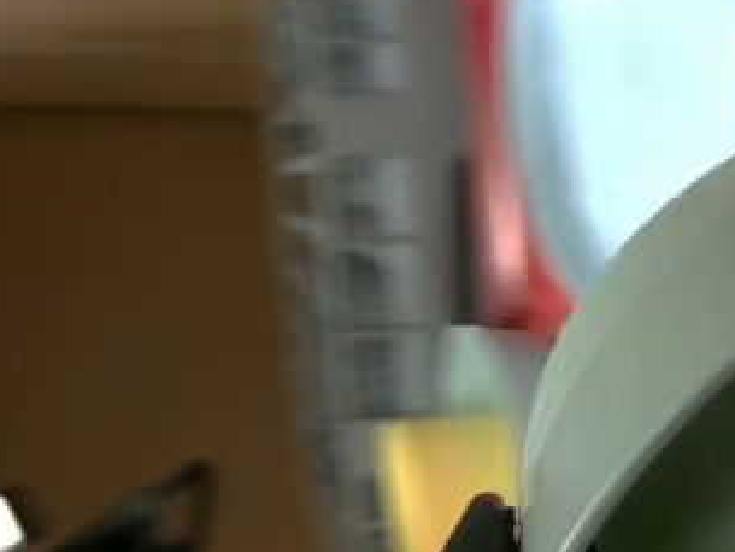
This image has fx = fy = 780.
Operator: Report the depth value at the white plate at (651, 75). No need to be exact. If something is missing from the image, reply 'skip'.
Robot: ~26 centimetres
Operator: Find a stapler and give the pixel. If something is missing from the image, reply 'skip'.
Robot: skip
